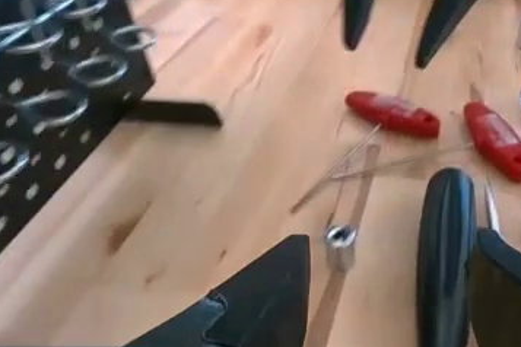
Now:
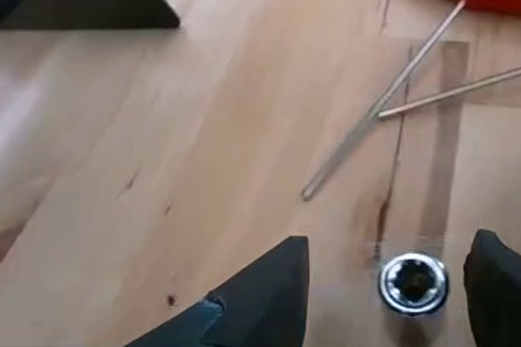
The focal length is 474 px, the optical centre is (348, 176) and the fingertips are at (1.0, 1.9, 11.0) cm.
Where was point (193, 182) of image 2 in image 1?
[232, 204]
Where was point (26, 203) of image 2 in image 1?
[139, 209]
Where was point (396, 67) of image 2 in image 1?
[342, 155]
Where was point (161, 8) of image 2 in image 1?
[213, 115]
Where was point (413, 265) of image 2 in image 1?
[343, 230]
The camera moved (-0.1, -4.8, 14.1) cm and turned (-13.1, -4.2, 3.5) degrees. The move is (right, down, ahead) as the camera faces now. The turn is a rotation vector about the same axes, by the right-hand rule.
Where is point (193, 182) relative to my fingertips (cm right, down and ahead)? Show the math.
Same point in image 1: (232, 204)
Lens distortion: small
Corrected for the turn = (232, 204) rotated by (13.1, 4.2, -3.5) degrees = (266, 101)
Disparity in y = 101 - 182 = -81 px
Pixels from centre = 101 - 176 = -75 px
Depth = (focal length * move down - pixels from centre * move ahead) / disparity = (474 * (-4.8) - (-75) * 14.1) / (-81) = (-2275.2 - (-1057.5)) / (-81) = -1217.7 / (-81) = 15.0 cm
Right of the camera = (x - centre x) * depth / focal length = (193 - 348) * 15.0 / 474 = -4.9 cm
Down from the camera = (y - centre y) * depth / focal length = (182 - 176) * 15.0 / 474 = 0.2 cm
From the fingertips = (right, down, depth) - fingertips = (-4.9, 0.2, 15.0) - (1.0, 1.9, 11.0) = (-5.9, -1.7, 4.0) cm
Between the fingers? no
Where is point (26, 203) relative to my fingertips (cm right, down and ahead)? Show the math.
Same point in image 1: (139, 209)
Lens distortion: small
Corrected for the turn = (139, 209) rotated by (13.1, 4.2, -3.5) degrees = (177, 112)
Disparity in x = 177 - 26 = 151 px
Pixels from centre = 177 - 348 = -171 px
Depth = (focal length * move right - pixels from centre * move ahead) / disparity = (474 * (-0.1) - (-171) * 14.1) / 151 = (-47.4 - (-2411.1)) / 151 = 2363.7 / 151 = 15.7 cm
Right of the camera = (x - centre x) * depth / focal length = (26 - 348) * 15.7 / 474 = -10.7 cm
Down from the camera = (y - centre y) * depth / focal length = (203 - 176) * 15.7 / 474 = 0.9 cm
From the fingertips = (right, down, depth) - fingertips = (-10.7, 0.9, 15.7) - (1.0, 1.9, 11.0) = (-11.7, -1.0, 4.7) cm
Between the fingers? no
